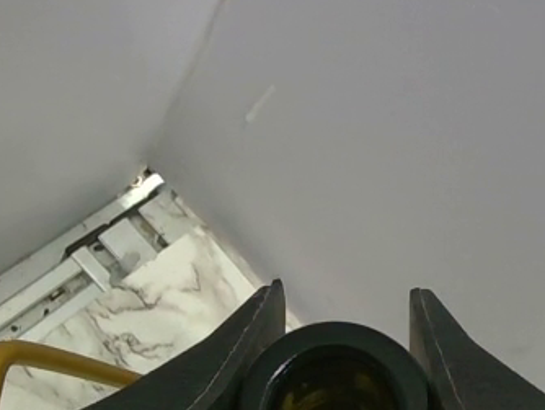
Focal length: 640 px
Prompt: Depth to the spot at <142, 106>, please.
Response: Around 339 mm

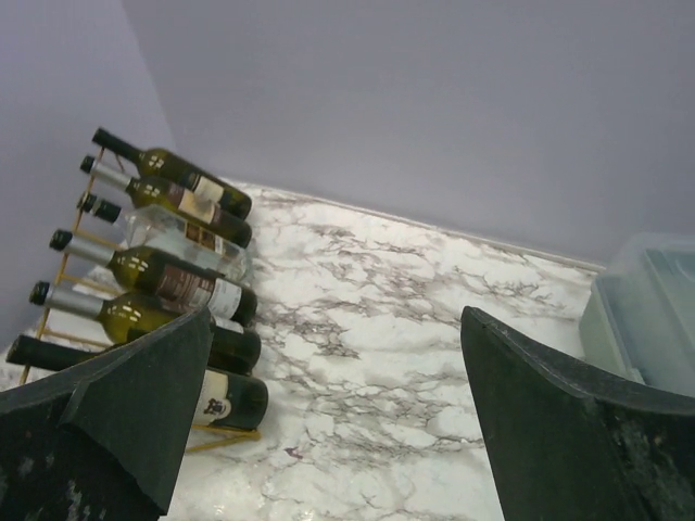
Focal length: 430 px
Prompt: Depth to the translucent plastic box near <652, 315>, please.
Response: Around 489 mm

